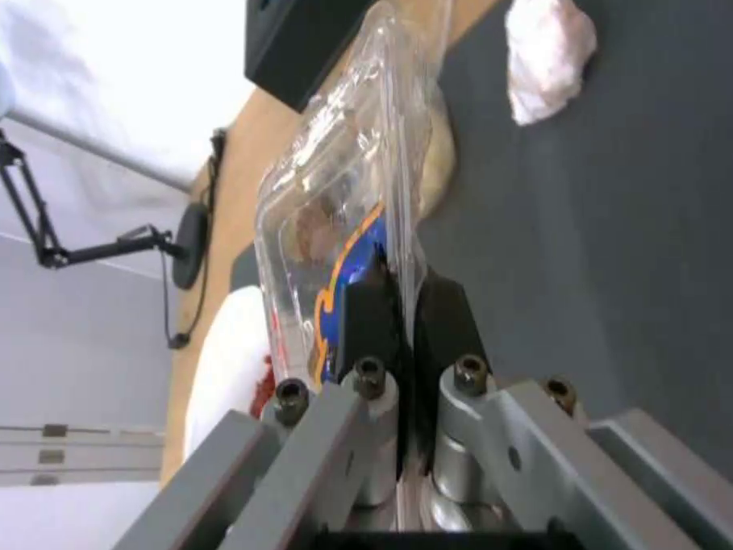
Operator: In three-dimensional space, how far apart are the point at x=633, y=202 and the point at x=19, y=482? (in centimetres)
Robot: Around 109.1 cm.
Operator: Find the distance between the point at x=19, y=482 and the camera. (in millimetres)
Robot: The camera is 786 mm from the point at x=19, y=482.
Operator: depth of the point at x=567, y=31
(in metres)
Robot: 0.266 m or so.
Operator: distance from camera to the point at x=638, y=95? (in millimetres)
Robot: Roughly 253 mm.
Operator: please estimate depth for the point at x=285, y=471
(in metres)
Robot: About 0.066 m.
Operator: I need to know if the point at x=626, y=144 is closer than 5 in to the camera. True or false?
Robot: false
